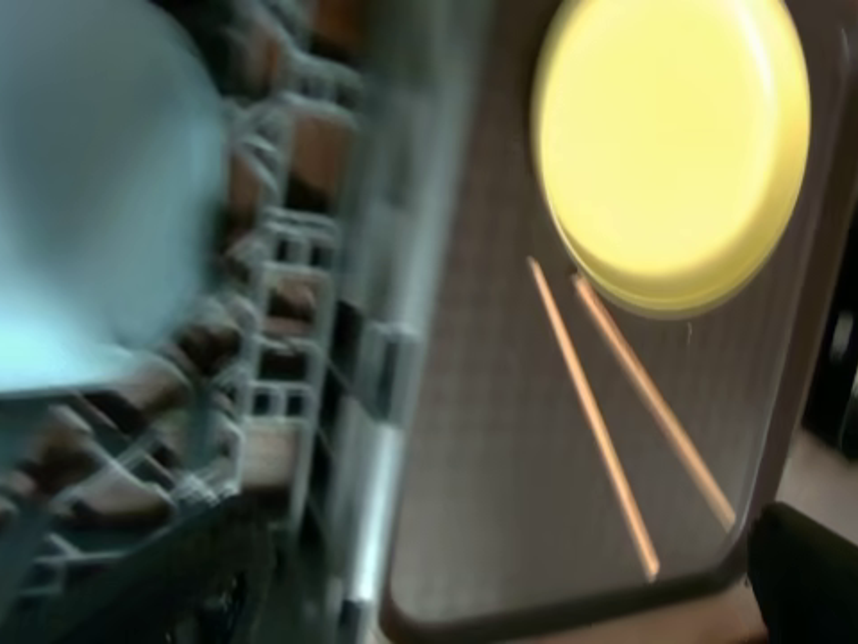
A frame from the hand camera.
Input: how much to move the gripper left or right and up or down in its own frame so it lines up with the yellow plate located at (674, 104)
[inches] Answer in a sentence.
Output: It's 3.6 in right and 1.5 in up in the gripper's frame.
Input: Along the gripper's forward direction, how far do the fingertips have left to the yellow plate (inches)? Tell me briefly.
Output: Roughly 10.7 in ahead of the tips.
